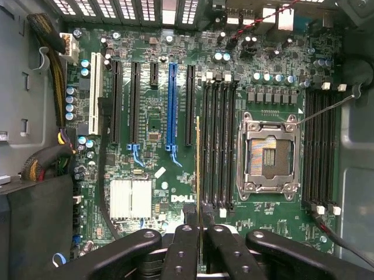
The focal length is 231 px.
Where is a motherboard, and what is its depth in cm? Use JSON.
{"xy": [152, 76], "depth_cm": 25.0}
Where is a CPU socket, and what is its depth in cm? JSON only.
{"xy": [267, 154], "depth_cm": 27.0}
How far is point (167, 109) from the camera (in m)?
0.260
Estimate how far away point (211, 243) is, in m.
0.100
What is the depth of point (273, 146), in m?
0.269
